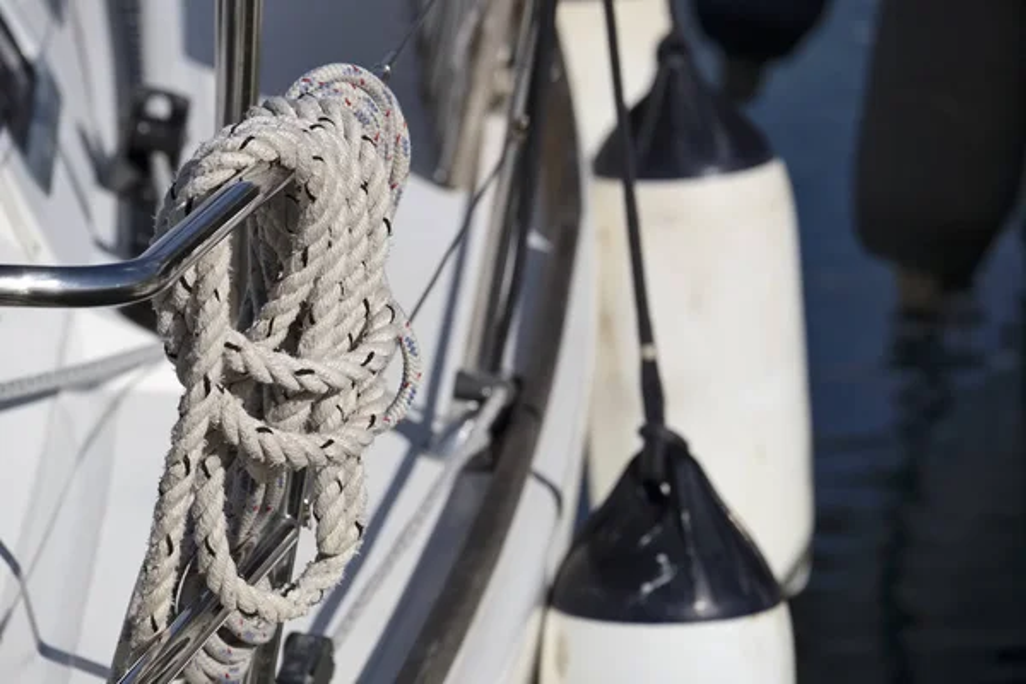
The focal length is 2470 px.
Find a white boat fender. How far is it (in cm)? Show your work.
Pixel: (712, 310)
Opposite edges: (666, 43), (789, 592)
Size in the image = √((789 - 666)² + (592 - 43)²) = 563 px
Real size ≈ 58.8 cm
Depth = focal length × real size / size in the image = 2470 × 58.8 / 563 = 258.0 cm
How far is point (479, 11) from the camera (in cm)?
210.5
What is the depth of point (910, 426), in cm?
346.2
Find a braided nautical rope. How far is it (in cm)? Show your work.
Pixel: (281, 358)
Opposite edges: (204, 681), (342, 65)
Size in the image = √((342 - 204)² + (681 - 65)²) = 631 px
Real size ≈ 35.0 cm
Depth = focal length × real size / size in the image = 2470 × 35.0 / 631 = 137.0 cm
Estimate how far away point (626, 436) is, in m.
2.570
